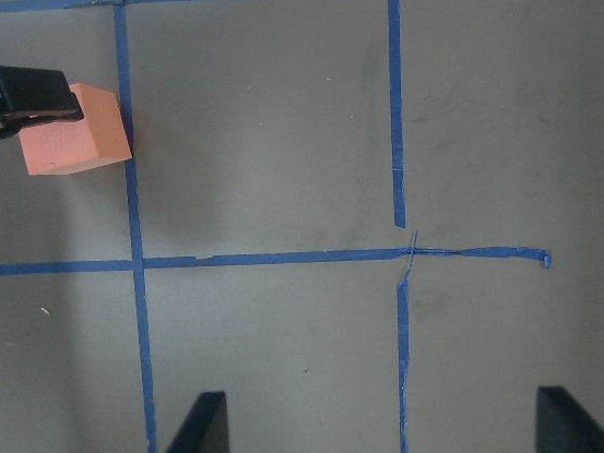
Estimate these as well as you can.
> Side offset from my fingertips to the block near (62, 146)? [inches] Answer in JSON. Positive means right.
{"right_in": -9.2}
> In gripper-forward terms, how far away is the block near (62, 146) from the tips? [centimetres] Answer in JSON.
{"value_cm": 24.7}
